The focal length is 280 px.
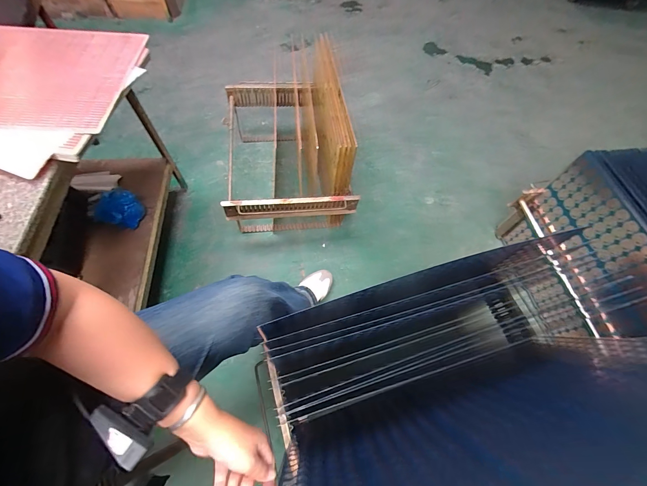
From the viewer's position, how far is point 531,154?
1.255 meters

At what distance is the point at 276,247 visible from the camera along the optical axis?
1.005m

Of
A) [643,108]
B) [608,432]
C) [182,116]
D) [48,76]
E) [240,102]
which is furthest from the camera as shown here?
[643,108]

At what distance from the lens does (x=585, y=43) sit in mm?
1735

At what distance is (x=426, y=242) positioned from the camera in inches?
41.74

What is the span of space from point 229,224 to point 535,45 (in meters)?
2.091

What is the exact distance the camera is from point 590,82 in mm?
1523

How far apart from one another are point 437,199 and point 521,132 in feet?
1.929

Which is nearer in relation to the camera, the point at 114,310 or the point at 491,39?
the point at 114,310

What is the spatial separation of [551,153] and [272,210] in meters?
1.252

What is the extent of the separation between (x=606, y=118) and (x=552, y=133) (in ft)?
1.059

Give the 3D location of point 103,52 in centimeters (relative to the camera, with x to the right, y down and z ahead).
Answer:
(-44.8, -38.7, 57.7)

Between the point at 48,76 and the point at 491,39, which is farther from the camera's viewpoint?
the point at 491,39

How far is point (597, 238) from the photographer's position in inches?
29.31

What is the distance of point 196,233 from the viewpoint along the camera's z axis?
3.230 ft

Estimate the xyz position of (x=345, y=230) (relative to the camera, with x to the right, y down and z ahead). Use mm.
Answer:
(81, -46, 1059)

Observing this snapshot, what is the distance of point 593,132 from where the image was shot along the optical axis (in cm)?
130.7

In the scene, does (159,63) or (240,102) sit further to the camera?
(159,63)

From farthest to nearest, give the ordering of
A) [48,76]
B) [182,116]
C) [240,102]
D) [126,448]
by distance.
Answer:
[182,116], [240,102], [48,76], [126,448]

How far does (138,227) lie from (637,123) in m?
2.156

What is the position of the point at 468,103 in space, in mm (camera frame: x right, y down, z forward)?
(735, -705, 1436)

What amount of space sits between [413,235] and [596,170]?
525 millimetres

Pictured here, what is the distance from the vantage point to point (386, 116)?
1.342 metres
